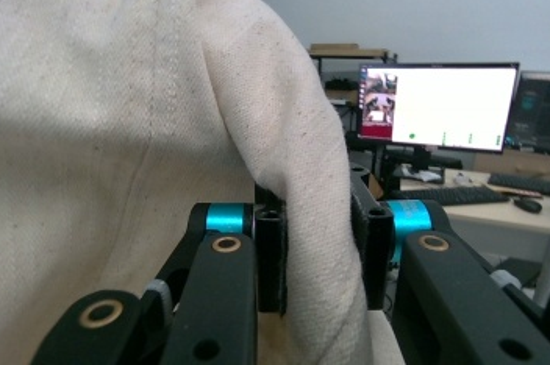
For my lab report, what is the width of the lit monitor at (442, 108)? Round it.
about 34 cm

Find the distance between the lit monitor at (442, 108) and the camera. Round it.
about 143 cm

